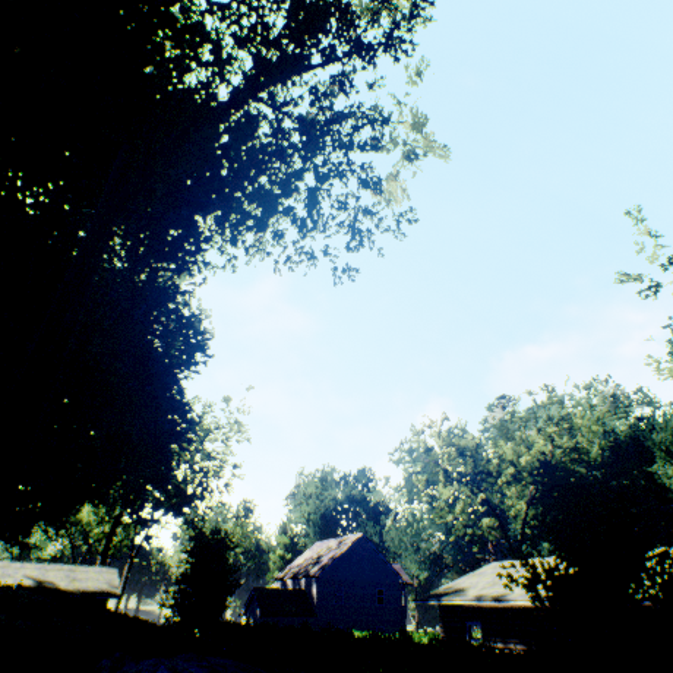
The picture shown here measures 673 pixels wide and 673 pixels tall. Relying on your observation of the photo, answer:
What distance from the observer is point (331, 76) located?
13.6m

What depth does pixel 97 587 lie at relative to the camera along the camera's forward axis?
1394 inches

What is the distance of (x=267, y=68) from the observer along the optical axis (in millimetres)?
11674

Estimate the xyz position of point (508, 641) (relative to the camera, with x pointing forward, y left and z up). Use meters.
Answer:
(20.83, -7.81, -13.87)

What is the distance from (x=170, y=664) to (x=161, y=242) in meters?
19.1

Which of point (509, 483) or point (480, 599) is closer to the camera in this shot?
point (480, 599)

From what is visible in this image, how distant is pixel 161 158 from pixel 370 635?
1701 cm

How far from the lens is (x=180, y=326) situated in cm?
2860

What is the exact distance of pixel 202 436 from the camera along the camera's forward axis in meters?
50.9

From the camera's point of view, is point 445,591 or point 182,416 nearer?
point 445,591

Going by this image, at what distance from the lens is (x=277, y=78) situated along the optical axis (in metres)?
10.9

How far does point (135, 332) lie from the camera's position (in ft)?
82.0

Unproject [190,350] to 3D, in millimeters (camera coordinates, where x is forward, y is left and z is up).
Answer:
(29791, 9166, -892)

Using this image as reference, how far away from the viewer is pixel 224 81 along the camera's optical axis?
10.8 metres

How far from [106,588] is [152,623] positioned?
110 feet

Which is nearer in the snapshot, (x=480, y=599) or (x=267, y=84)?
(x=267, y=84)

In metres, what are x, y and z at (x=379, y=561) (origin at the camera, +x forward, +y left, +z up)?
(50.58, -4.71, -24.53)

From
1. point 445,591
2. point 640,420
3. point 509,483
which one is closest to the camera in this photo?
point 445,591

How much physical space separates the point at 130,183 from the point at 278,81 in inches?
172

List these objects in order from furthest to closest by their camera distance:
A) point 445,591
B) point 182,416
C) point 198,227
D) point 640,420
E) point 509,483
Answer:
point 640,420, point 509,483, point 182,416, point 445,591, point 198,227

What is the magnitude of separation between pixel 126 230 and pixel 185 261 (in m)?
3.87

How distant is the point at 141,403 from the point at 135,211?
36.9ft

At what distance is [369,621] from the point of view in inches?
1857
